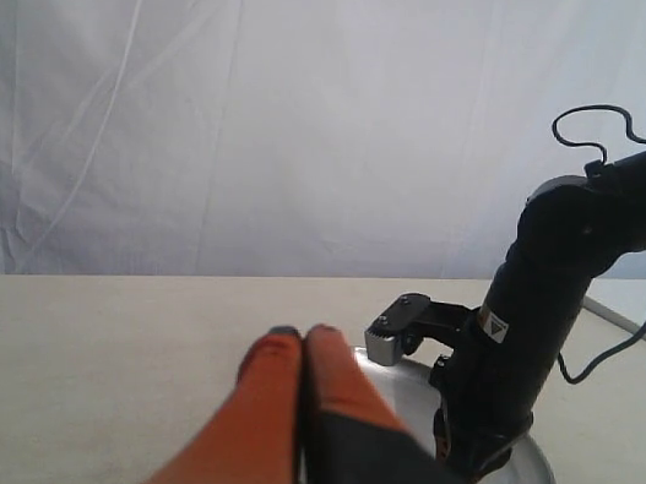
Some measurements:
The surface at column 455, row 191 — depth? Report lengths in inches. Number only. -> 41.6
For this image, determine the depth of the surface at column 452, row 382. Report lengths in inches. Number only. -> 16.7
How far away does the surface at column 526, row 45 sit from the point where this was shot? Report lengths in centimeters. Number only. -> 100.1
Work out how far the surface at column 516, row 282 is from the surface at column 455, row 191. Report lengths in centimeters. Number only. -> 68.7
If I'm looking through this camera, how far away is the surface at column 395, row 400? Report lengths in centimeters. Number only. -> 56.0
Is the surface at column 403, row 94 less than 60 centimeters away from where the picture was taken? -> no
